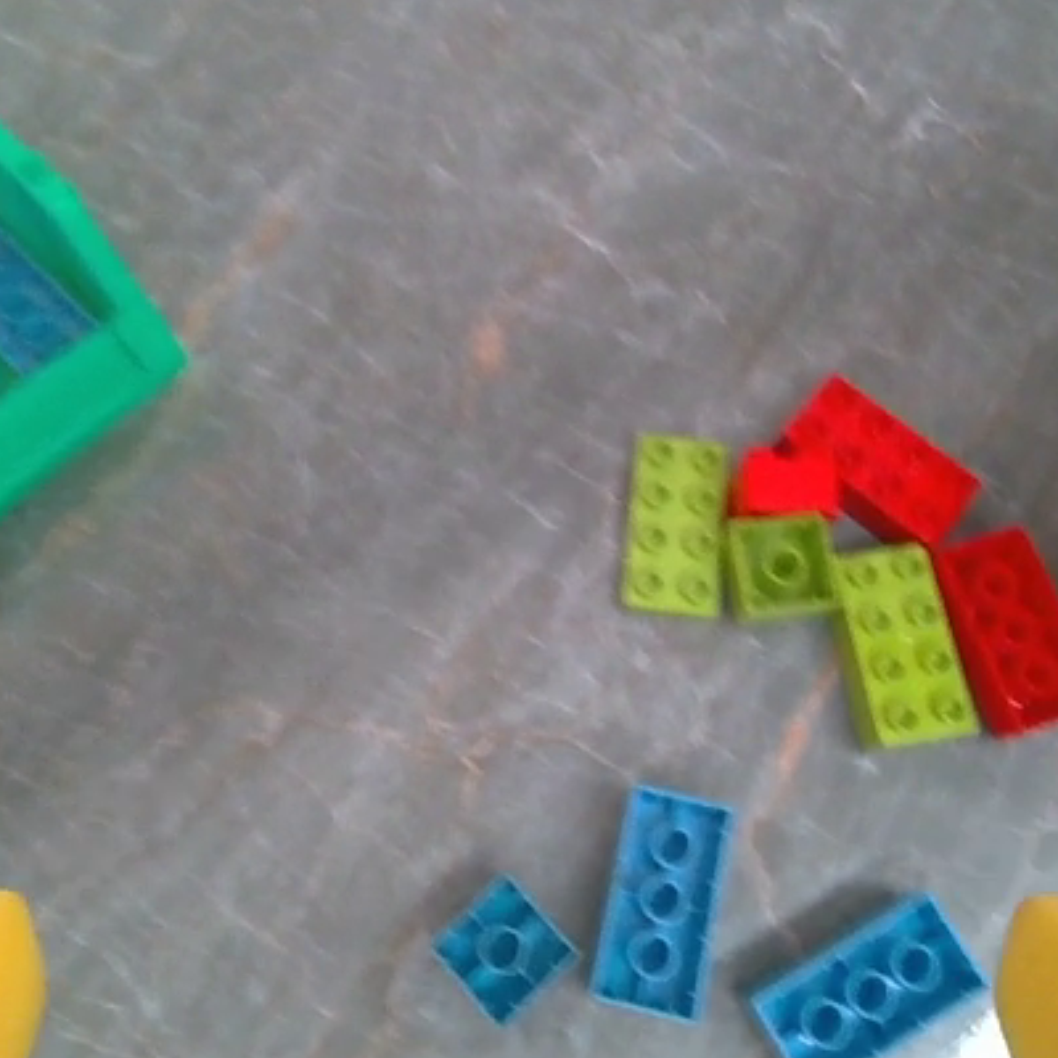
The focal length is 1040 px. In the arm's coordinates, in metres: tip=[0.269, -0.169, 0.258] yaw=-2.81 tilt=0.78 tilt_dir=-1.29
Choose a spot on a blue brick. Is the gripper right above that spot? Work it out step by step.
Blue brick: pixel (506, 950)
Spot straight below the gripper: (486, 920)
Gap right in the picture: about 0.006 m
Gap up in the picture: about -0.008 m
Picture right, in the arm's axes = (cos(yaw), sin(yaw)) = (cos(-2.81), sin(-2.81)) = (-0.946, -0.326)
Picture up, in the arm's axes = (-sin(yaw), cos(yaw)) = (0.326, -0.946)
Move = gap right * picture right + gap up * picture up = 0.006 * (-0.946, -0.326) + (-0.008) * (0.326, -0.946) = (-0.008, 0.006) m
Goal = tip + move = (0.269, -0.169) + (-0.008, 0.006) = (0.261, -0.163) m
Distance to move = sqrt((-0.008)^2 + 0.006^2) = 0.010 m
Lined up (within 0.02 m)? 0.010 < 0.02, so yes
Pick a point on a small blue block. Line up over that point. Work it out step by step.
Small blue block: pixel (882, 982)
Spot straight below the gripper: (486, 920)
Gap right in the picture: about 0.116 m
Gap up in the picture: about -0.019 m
Picture right, in the arm's axes = (cos(yaw), sin(yaw)) = (cos(-2.81), sin(-2.81)) = (-0.946, -0.326)
Picture up, in the arm's axes = (-sin(yaw), cos(yaw)) = (0.326, -0.946)
Move = gap right * picture right + gap up * picture up = 0.116 * (-0.946, -0.326) + (-0.019) * (0.326, -0.946) = (-0.116, -0.020) m
Goal = tip + move = (0.269, -0.169) + (-0.116, -0.020) = (0.153, -0.189) m
Distance to move = sqrt((-0.116)^2 + (-0.020)^2) = 0.118 m
Lined up to begin with (within 0.02 m)? 0.118 >= 0.02, so no
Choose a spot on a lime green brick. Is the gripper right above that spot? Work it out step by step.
Lime green brick: pixel (905, 678)
Spot straight below the gripper: (486, 920)
Gap right in the picture: about 0.135 m
Gap up in the picture: about 0.073 m
Picture right, in the arm's axes = (cos(yaw), sin(yaw)) = (cos(-2.81), sin(-2.81)) = (-0.946, -0.326)
Picture up, in the arm's axes = (-sin(yaw), cos(yaw)) = (0.326, -0.946)
Move = gap right * picture right + gap up * picture up = 0.135 * (-0.946, -0.326) + 0.073 * (0.326, -0.946) = (-0.104, -0.113) m
Goal = tip + move = (0.269, -0.169) + (-0.104, -0.113) = (0.165, -0.282) m
Distance to move = sqrt((-0.104)^2 + (-0.113)^2) = 0.154 m
Lined up (within 0.02 m)? 0.154 >= 0.02, so no
